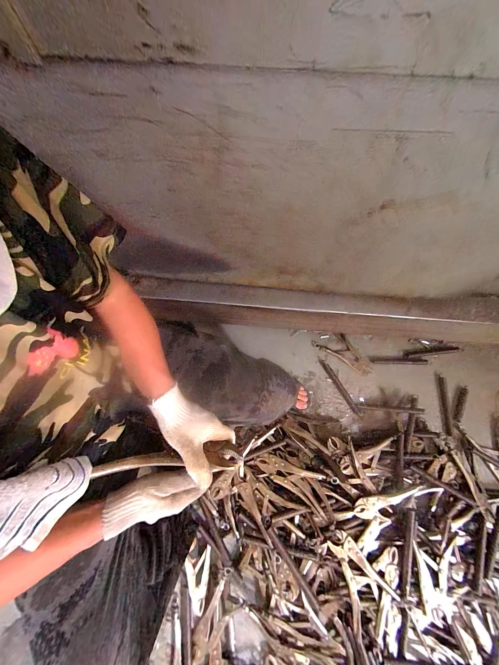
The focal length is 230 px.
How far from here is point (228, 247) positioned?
49.3 centimetres

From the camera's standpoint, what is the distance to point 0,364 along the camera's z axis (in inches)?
7.20

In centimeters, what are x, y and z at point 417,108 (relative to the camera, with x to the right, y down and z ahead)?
(18.1, -24.1, 24.3)

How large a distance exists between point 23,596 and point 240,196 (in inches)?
25.26

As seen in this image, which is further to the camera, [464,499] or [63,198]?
[464,499]

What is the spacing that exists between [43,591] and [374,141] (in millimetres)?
721

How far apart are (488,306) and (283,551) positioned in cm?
85.8

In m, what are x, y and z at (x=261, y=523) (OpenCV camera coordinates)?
(0.032, 0.532, 0.628)

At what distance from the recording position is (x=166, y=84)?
238 millimetres

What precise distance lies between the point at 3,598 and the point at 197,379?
32.5 cm

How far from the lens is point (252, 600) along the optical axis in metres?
0.644

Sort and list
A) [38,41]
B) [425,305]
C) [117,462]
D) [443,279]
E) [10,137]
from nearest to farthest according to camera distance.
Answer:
[10,137] → [38,41] → [117,462] → [443,279] → [425,305]

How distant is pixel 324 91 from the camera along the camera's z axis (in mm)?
234

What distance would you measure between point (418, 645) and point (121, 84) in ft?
4.387

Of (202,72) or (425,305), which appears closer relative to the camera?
(202,72)

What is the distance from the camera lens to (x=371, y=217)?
0.379 m

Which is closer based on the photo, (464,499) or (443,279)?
(443,279)

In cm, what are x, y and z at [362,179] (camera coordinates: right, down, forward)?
(15.9, -21.4, 31.6)

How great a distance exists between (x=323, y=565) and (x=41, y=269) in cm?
88.1

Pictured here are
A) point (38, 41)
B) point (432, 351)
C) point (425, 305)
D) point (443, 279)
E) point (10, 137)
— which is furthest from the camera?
point (432, 351)

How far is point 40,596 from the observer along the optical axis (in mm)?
299

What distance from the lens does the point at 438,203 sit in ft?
1.155

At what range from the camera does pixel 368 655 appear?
1.920 ft
